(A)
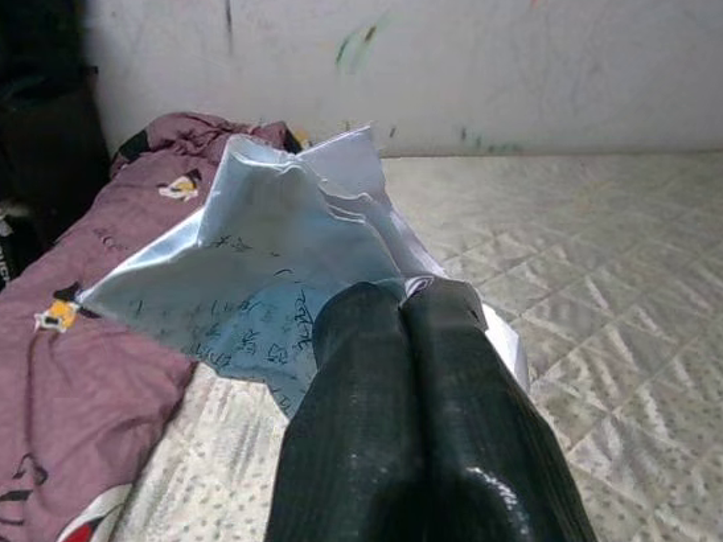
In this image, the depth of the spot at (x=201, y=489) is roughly 54.8 cm.
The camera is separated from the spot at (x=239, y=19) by 126.5 cm.
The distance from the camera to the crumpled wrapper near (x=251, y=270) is 10.3 cm.
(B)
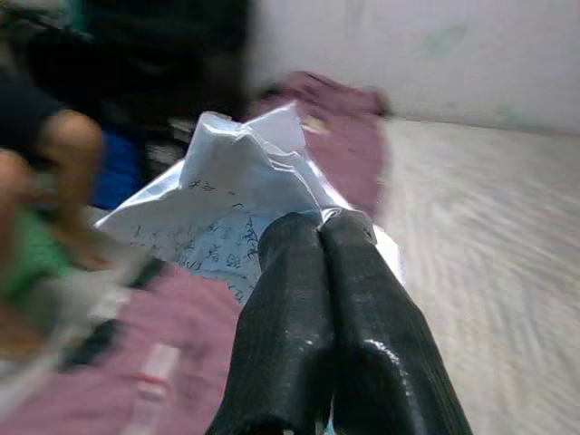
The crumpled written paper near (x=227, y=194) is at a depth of 10.1 cm.
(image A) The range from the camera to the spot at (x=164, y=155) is 128.2 cm.
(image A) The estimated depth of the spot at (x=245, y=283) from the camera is 10.5 cm.
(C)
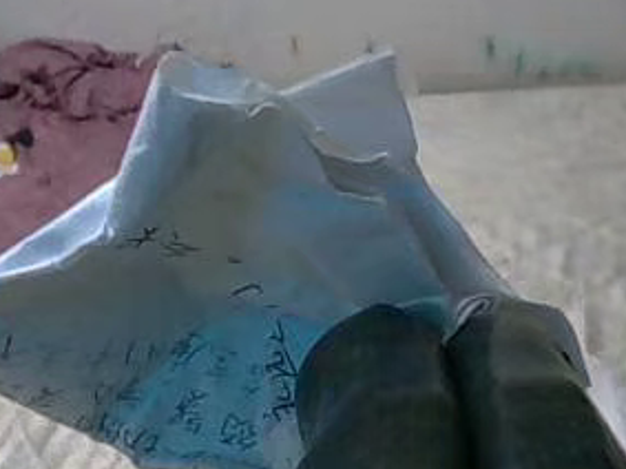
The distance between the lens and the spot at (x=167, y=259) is 10.2 cm.
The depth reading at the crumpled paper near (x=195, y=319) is 10.8 cm.
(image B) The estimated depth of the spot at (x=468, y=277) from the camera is 63.5 cm.
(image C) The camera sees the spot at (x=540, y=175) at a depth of 99.6 cm.
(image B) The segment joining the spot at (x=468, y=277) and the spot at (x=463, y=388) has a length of 22.1 cm.
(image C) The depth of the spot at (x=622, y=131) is 106.9 cm.
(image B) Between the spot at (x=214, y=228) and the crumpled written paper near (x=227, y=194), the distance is 1.5 cm.
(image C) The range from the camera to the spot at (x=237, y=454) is 11.3 cm.
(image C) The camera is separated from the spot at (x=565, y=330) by 10.4 cm.
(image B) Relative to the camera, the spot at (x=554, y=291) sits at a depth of 61.2 cm.
